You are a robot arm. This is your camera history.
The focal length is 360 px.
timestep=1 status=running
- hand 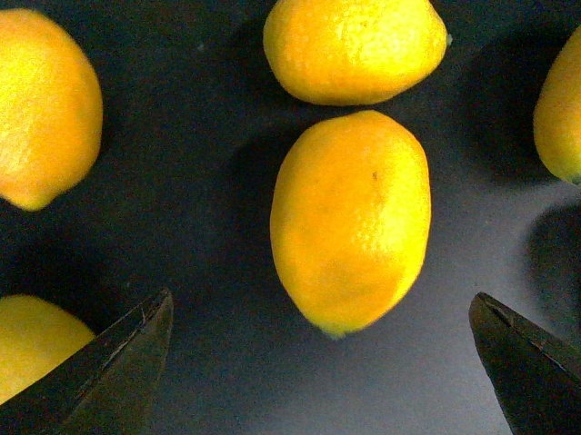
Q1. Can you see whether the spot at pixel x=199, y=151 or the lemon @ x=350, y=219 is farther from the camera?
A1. The spot at pixel x=199, y=151, I'd say.

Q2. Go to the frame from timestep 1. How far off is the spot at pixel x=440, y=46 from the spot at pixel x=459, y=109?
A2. About 3.8 cm.

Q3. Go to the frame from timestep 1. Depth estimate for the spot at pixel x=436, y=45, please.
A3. The depth is 15.0 cm.

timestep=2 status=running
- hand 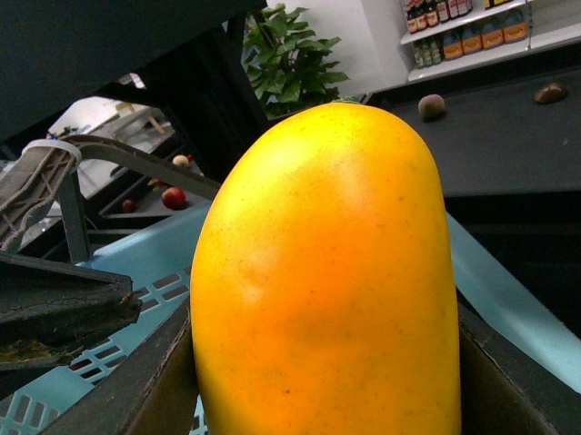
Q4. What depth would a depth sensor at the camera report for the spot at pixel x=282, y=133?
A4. Depth: 7.8 cm.

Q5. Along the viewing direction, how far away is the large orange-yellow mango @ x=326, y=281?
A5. The large orange-yellow mango @ x=326, y=281 sits about 6.3 cm away.

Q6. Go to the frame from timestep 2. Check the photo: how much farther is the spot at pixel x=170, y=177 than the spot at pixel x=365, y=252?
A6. 19.5 cm behind.

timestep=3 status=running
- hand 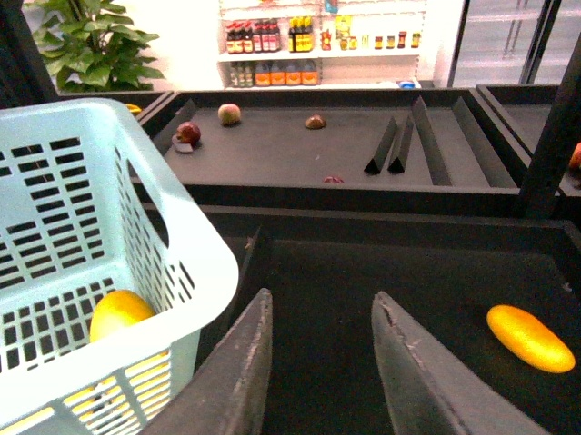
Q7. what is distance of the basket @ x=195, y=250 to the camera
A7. 20.8 cm from the camera.

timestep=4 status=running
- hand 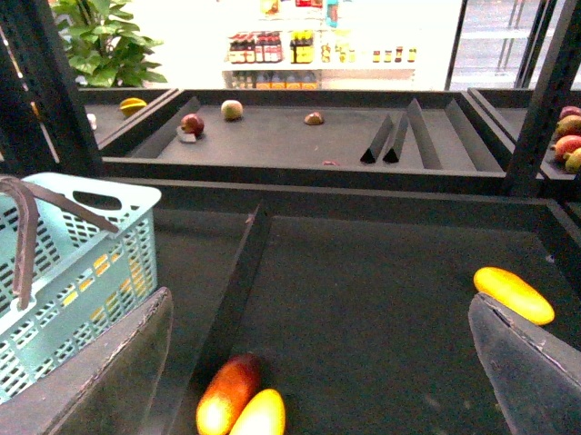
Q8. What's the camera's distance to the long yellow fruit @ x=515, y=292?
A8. 56.7 cm from the camera.

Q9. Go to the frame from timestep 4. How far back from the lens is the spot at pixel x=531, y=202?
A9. Maybe 75.0 cm.

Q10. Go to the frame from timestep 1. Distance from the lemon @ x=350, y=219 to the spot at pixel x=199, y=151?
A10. The distance is about 10.2 cm.

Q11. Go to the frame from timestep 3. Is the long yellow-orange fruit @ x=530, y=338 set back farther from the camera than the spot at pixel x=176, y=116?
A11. no

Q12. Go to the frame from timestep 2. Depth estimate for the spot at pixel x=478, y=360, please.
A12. Around 7.4 cm.

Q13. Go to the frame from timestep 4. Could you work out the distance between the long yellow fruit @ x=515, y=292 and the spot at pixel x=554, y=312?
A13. Close to 9.6 cm.

